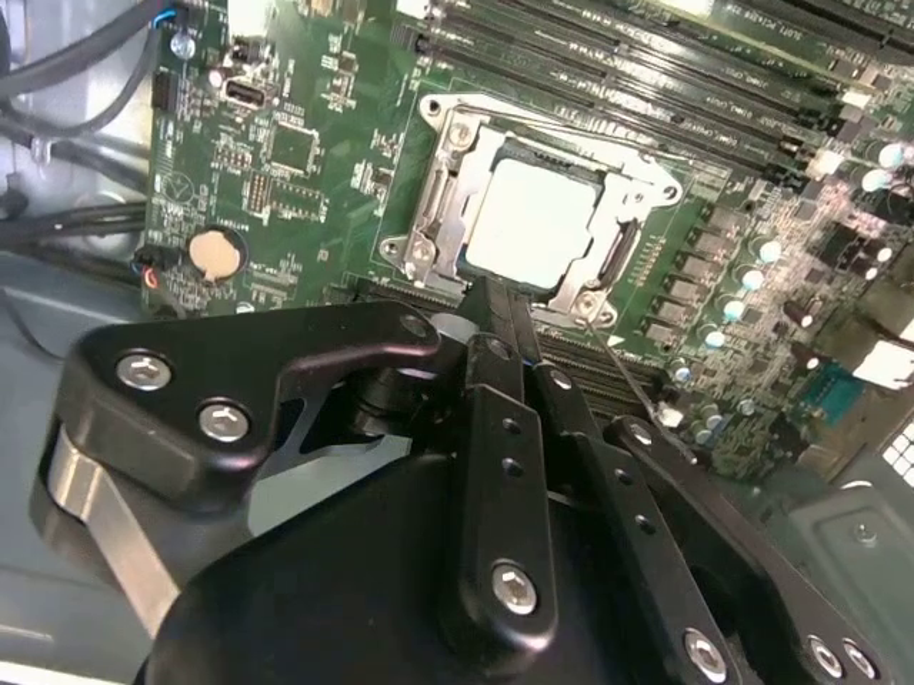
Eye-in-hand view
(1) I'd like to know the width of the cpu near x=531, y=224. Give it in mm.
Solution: 44 mm
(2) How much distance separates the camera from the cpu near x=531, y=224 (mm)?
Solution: 215 mm
